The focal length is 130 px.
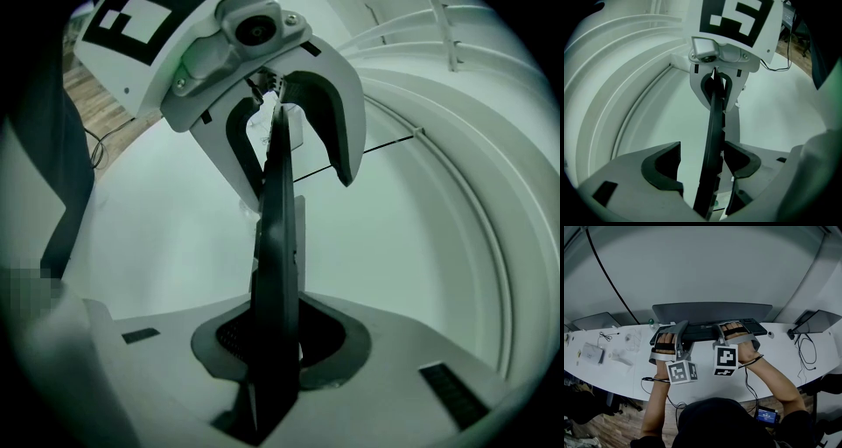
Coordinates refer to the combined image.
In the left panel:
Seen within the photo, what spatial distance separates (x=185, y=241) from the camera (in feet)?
1.150

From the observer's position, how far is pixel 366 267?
18.38 inches

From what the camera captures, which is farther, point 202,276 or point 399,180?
point 399,180

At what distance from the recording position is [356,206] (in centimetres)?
61.8

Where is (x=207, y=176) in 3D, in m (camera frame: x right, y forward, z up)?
(-0.285, 0.463, 0.189)

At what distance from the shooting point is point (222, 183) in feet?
1.679

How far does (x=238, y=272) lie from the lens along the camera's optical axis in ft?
1.517

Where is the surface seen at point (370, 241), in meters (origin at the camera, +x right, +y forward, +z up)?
(0.389, 0.506, -0.076)

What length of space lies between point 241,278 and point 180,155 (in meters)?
0.515

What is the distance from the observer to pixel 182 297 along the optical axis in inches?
11.62

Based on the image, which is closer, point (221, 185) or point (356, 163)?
point (356, 163)

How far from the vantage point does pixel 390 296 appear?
1.191 feet

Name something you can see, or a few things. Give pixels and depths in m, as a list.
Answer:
- keyboard (275,263): 0.081 m

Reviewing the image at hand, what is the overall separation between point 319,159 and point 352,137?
0.920 metres

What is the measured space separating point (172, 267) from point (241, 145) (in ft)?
1.276

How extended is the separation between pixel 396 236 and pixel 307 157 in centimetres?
80.1

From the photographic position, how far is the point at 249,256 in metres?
0.518
